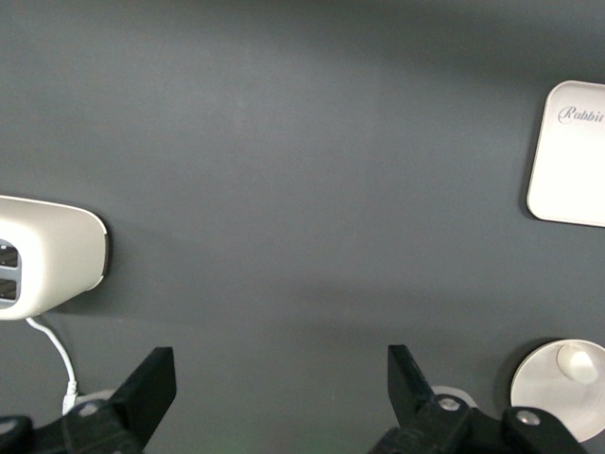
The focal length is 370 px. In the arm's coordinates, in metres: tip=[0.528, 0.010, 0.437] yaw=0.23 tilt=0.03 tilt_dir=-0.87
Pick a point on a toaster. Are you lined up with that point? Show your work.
Toaster: pixel (47, 255)
Spot straight below the gripper: (296, 238)
Error right in the picture ≈ -0.306 m
Error up in the picture ≈ 0.005 m, ignoring height (the point only appears below the landing spot because of the viewpoint)
Picture right, in the arm's axes = (cos(yaw), sin(yaw)) = (cos(0.23), sin(0.23)) = (0.974, 0.228)
Picture up, in the arm's axes = (-sin(yaw), cos(yaw)) = (-0.228, 0.974)
Move = error right × picture right + error up × picture up = -0.306 × (0.974, 0.228) + 0.005 × (-0.228, 0.974) = (-0.299, -0.065) m
Target = tip + move = (0.528, 0.010) + (-0.299, -0.065) = (0.229, -0.055) m
Length of the move = √((-0.299)² + (-0.065)²) = 0.306 m
Lined up (within 0.02 m)? 0.306 ≥ 0.02, so no
